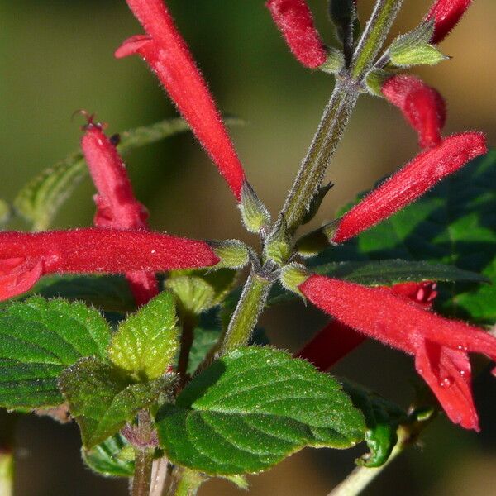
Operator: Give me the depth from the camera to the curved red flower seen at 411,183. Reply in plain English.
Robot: The depth is 7.6 in.
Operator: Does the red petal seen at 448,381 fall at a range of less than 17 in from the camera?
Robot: yes
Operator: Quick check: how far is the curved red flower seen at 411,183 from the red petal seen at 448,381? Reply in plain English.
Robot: 1.1 in
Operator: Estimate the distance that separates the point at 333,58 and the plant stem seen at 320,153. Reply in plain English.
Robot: Just about 0.6 in.
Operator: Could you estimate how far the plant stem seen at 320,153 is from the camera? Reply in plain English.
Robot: Approximately 7.2 in.
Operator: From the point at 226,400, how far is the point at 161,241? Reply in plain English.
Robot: I get 1.0 in.
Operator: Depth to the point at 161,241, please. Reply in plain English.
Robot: The depth is 7.4 in.
